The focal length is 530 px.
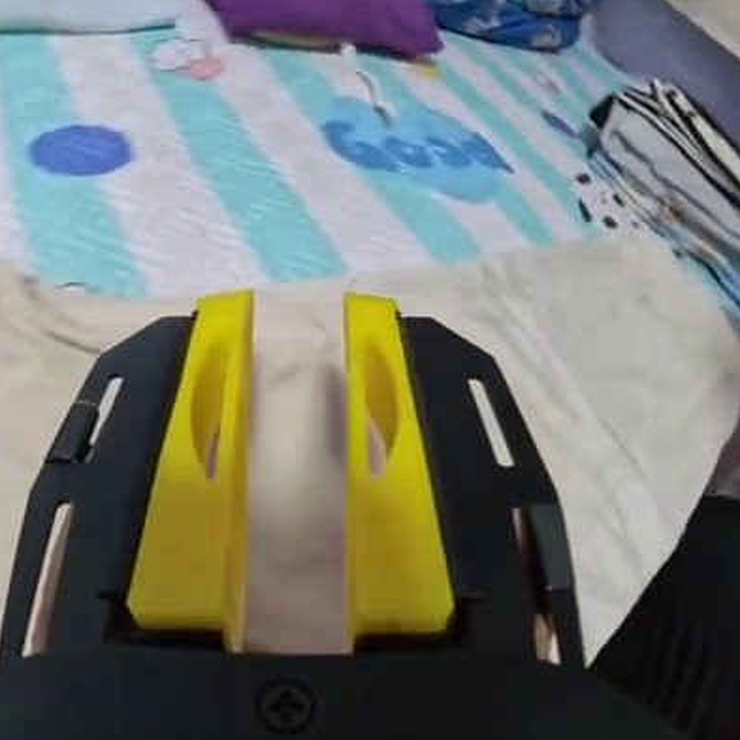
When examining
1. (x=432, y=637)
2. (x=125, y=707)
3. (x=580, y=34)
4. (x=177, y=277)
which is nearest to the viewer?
(x=125, y=707)

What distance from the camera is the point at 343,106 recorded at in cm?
49.7

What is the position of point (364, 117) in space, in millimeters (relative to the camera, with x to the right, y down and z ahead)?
(-1, -256, 499)

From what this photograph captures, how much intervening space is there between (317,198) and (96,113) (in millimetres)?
189

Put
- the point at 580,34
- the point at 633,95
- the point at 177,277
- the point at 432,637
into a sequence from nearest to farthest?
the point at 432,637 < the point at 177,277 < the point at 633,95 < the point at 580,34

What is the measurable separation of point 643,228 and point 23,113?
2.391 feet

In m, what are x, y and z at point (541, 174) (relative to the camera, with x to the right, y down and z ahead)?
(0.216, -0.234, 0.606)

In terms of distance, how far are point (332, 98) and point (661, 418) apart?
42.9 centimetres

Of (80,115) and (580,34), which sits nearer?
(80,115)

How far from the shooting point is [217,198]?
1.143 ft

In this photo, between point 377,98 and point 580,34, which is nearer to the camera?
point 377,98

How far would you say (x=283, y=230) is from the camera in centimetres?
35.8

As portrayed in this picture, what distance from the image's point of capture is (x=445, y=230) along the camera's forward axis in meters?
0.442

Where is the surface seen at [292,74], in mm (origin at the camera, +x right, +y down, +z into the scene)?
(-75, -307, 490)

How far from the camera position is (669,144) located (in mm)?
642

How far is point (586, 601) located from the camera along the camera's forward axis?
0.909 ft

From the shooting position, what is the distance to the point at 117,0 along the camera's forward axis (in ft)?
1.337

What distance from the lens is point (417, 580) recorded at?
7.2 cm

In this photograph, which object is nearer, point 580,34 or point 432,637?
point 432,637

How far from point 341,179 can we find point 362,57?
27.6cm

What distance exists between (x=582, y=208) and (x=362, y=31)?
13.72 inches

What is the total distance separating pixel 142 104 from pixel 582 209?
1.691 feet

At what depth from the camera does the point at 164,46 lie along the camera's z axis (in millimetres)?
421
